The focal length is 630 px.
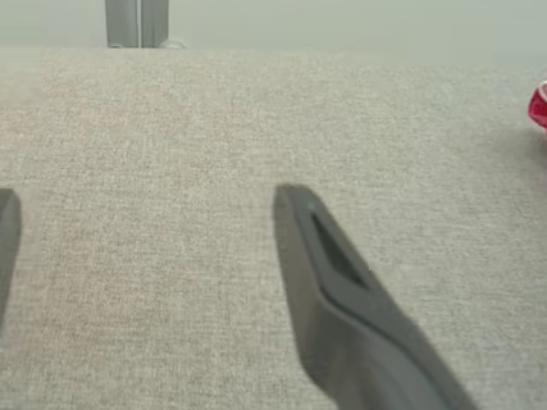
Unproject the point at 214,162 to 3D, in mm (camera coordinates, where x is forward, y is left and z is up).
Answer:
(304, 28, 20)

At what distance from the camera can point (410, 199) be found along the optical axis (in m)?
0.301

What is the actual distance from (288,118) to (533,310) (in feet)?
0.489

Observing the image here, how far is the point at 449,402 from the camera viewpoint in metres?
0.074

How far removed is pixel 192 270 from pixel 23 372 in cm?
7.5

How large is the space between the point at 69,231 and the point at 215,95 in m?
0.144

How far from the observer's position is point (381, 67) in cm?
43.1

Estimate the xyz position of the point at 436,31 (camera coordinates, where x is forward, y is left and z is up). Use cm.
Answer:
(75.0, -17.8, 19.4)

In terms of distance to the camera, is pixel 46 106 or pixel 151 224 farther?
pixel 46 106

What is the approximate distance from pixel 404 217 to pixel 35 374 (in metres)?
0.167

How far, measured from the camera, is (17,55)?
40.1 cm

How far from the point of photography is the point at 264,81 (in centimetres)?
38.8

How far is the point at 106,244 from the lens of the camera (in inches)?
9.84

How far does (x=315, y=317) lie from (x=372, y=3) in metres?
0.683

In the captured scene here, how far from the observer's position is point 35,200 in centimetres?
26.4

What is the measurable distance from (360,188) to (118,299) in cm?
12.6

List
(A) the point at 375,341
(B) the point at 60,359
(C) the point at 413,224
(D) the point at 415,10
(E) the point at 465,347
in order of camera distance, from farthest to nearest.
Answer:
1. (D) the point at 415,10
2. (C) the point at 413,224
3. (E) the point at 465,347
4. (B) the point at 60,359
5. (A) the point at 375,341

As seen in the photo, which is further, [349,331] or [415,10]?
[415,10]

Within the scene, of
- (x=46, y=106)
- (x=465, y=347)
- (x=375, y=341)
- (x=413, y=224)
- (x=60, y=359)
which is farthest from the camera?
(x=46, y=106)

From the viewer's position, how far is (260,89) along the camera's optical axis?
38.0 cm

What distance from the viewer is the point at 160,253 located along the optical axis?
0.251 m

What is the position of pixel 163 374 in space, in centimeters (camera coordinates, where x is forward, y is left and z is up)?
(20.9, 3.6, -5.6)

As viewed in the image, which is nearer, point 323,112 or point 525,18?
point 323,112
